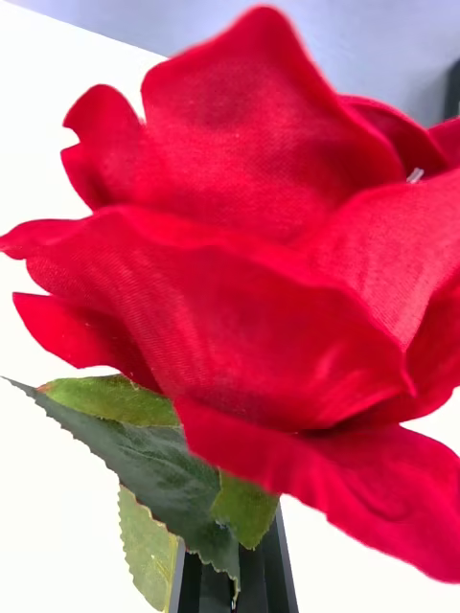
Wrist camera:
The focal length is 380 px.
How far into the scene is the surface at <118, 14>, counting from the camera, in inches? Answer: about 45.1 in
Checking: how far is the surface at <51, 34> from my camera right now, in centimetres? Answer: about 29.9 cm
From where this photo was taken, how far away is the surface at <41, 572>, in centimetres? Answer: about 27.2 cm
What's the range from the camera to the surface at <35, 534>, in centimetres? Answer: about 27.2 cm
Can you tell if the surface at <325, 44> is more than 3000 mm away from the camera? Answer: no
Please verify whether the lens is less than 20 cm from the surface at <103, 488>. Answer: no
